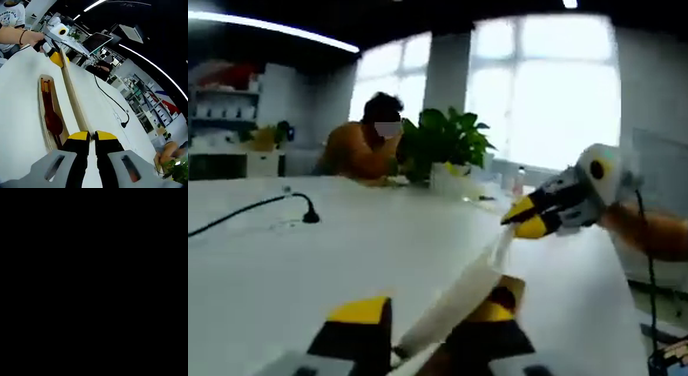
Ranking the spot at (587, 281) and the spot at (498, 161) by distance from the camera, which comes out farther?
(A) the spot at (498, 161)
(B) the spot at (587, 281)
A
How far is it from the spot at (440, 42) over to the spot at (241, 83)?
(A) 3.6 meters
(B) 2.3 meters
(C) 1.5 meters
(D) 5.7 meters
A
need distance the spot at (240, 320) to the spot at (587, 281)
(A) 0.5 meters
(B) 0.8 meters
A
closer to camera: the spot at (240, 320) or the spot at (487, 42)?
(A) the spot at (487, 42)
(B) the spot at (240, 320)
B
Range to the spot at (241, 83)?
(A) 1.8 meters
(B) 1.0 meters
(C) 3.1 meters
C
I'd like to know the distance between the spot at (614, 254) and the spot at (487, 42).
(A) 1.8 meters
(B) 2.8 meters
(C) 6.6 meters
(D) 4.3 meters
B
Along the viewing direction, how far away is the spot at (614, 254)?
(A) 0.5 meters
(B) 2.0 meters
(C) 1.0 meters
A
